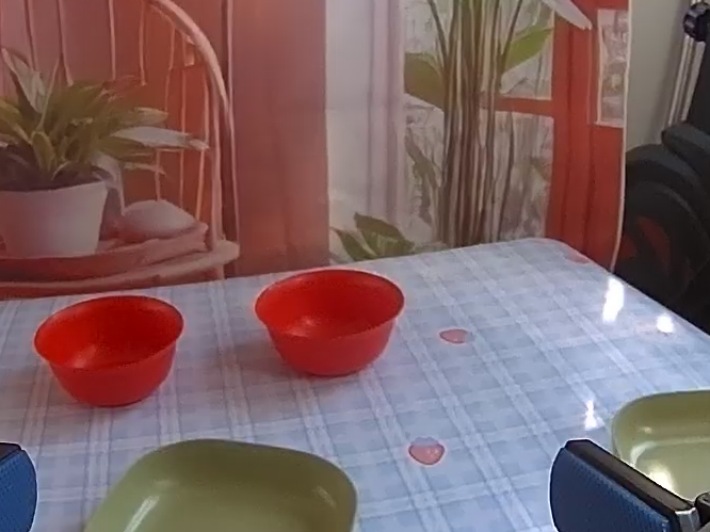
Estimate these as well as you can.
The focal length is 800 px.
Question: Quick one: is the wide bowl located at (308,303) under 0.2 m wide? (Y/N)
Answer: Y

Question: the depth at the wide bowl located at (308,303)?
Answer: I'd estimate 0.677 m.

